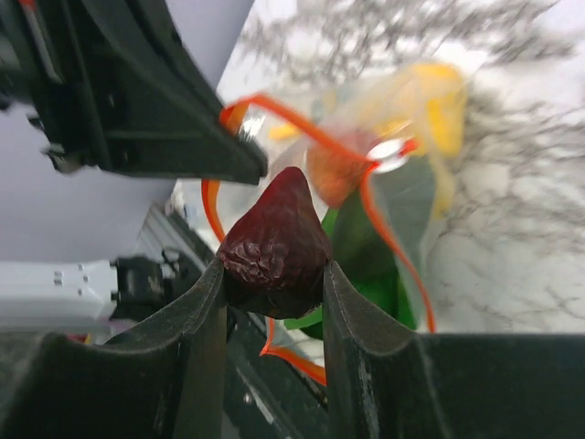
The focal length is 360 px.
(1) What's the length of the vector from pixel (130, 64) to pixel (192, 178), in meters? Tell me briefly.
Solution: Around 0.061 m.
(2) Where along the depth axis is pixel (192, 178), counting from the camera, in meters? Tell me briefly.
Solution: 0.193 m.
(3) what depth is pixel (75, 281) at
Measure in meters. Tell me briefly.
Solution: Pixel (75, 281) sits about 0.438 m away.
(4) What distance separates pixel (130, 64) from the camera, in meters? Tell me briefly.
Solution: Maybe 0.164 m.
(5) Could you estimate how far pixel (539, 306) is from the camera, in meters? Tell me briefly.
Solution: 0.276 m from the camera.
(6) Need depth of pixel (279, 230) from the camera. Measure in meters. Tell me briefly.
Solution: 0.132 m or so.
